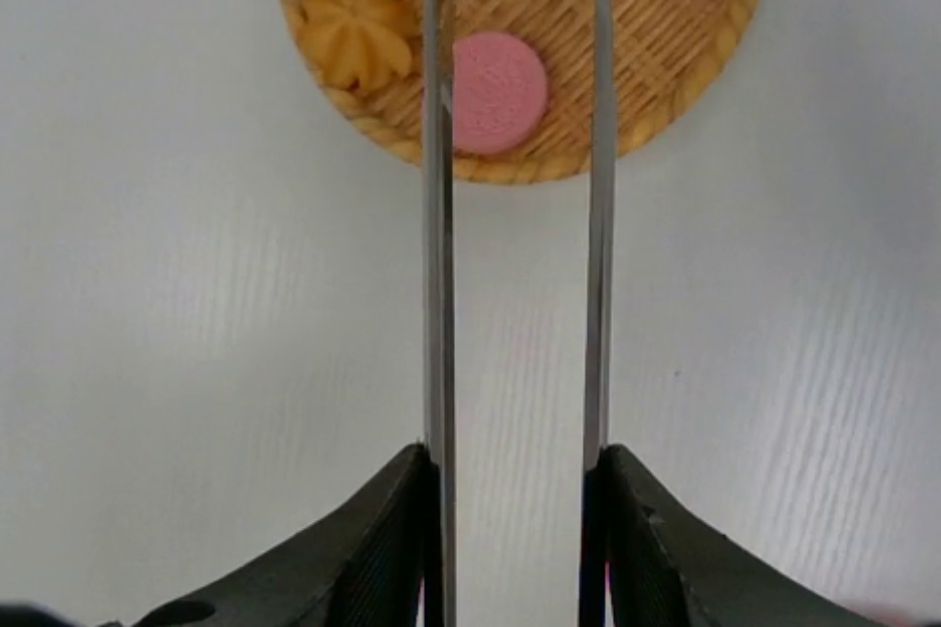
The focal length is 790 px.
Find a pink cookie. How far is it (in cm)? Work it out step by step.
Position in the image: (499, 75)
Endpoints: (500, 33), (500, 151)
Size in the image = 151 - 33 = 118 px
Physical size ≈ 4.3 cm
Depth = focal length · physical size / size in the image = 790 · 4.3 / 118 = 28.8 cm
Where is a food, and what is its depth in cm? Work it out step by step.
Position in the image: (356, 35)
Endpoints: (304, 29), (410, 38)
Size in the image = √((410 - 304)² + (38 - 29)²) = 106 px
Physical size ≈ 3.8 cm
Depth = focal length · physical size / size in the image = 790 · 3.8 / 106 = 28.3 cm
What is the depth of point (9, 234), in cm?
33.7
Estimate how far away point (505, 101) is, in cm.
27.8
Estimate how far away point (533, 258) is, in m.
0.30
